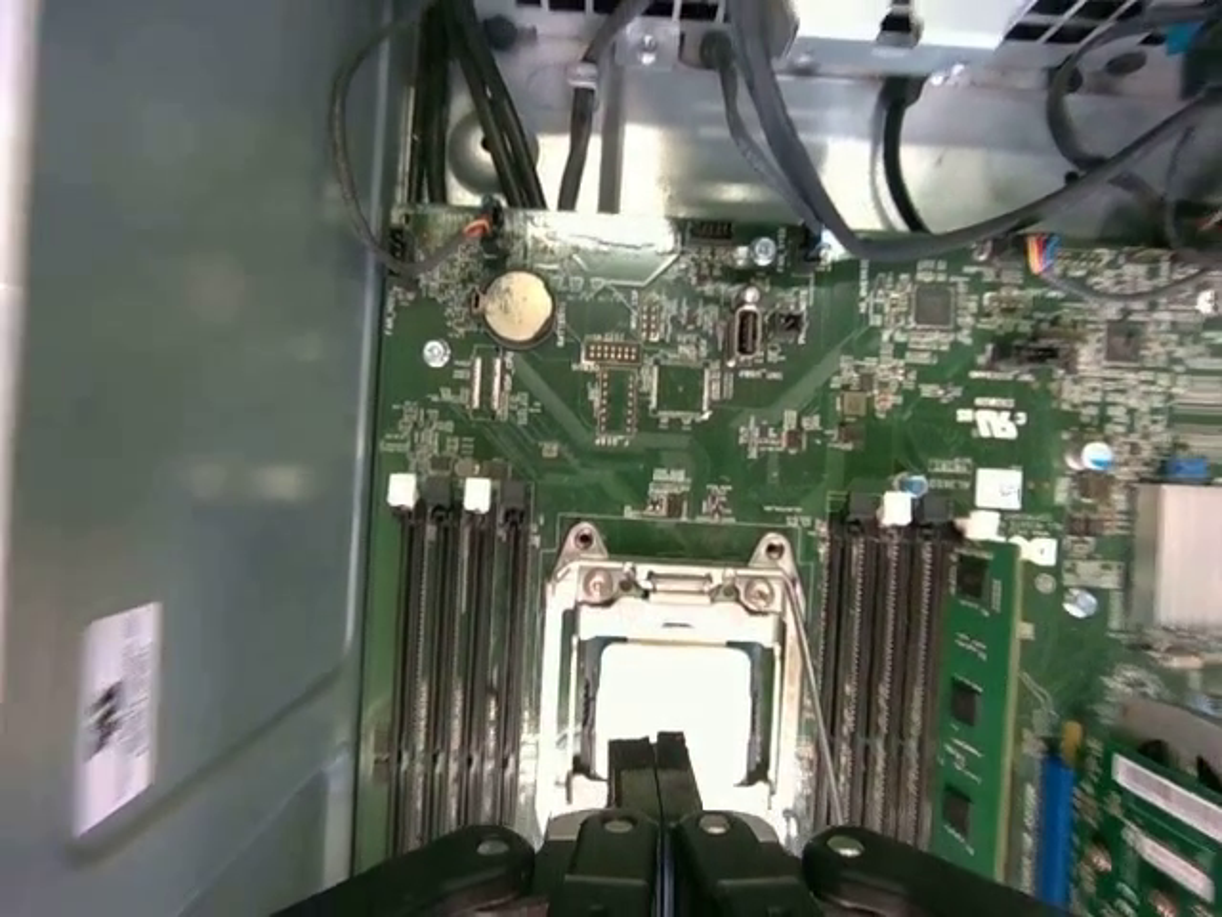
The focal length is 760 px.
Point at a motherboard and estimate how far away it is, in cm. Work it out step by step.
Position in the image: (860, 526)
Edge pixels: (368, 534), (1209, 585)
Apparent span = √((1209 - 368)² + (585 - 534)²) = 843 px
True span ≈ 24.3 cm
Distance from the camera = focal length · true span / apparent span = 760 · 24.3 / 843 = 21.9 cm
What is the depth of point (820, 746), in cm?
21.9
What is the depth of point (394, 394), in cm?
22.2
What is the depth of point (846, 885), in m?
0.10
